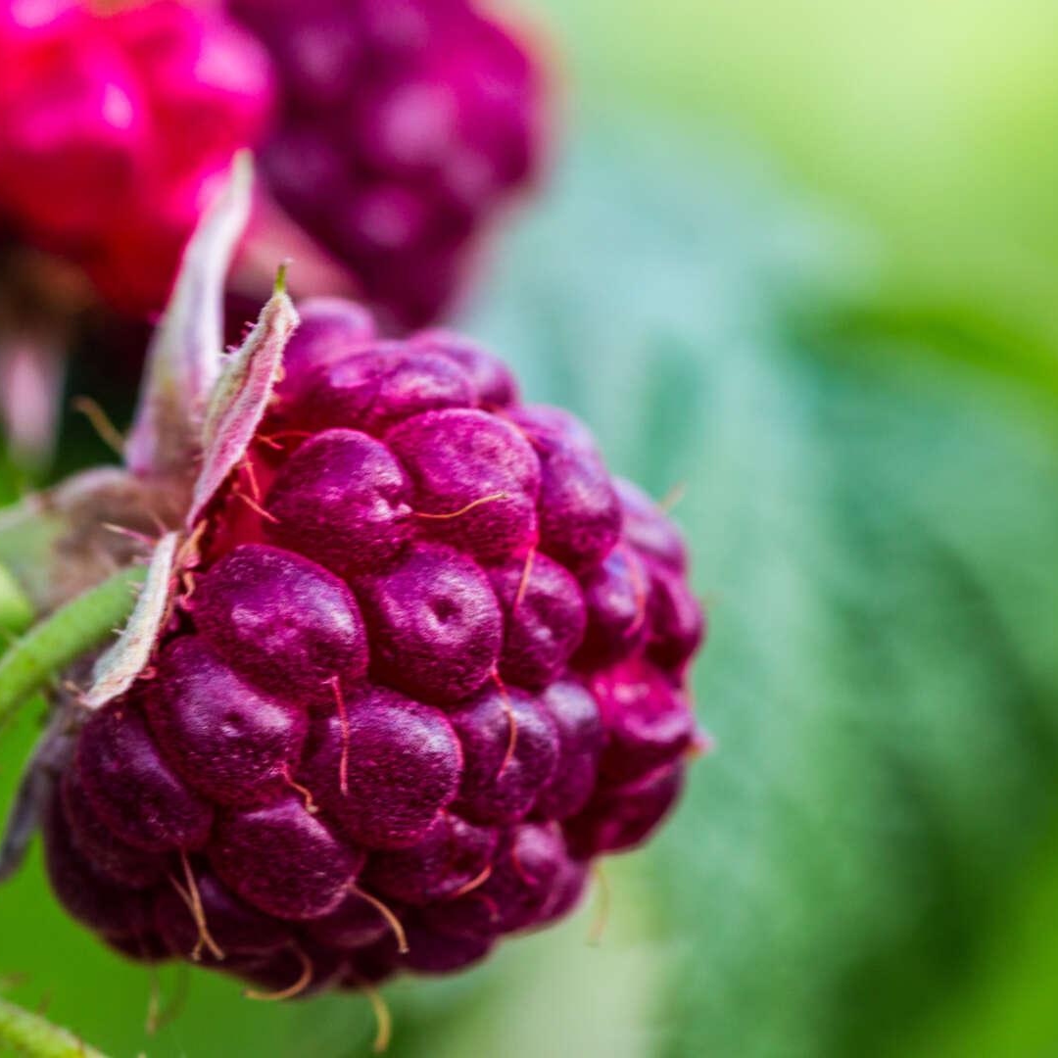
depth from camera for the ripe purple raspberry at <385, 684> roughly 7 centimeters
Planning a pinch grasp on the ripe purple raspberry at <385, 684>: how wide is it? roughly 2 centimeters
